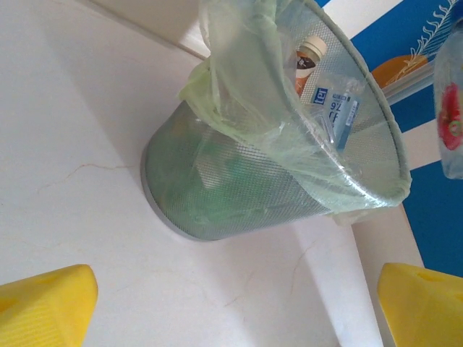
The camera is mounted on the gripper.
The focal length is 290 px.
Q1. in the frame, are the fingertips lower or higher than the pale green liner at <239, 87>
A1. lower

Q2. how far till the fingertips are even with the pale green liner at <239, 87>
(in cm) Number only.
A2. 17.3

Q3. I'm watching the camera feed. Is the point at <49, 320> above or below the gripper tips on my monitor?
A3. below

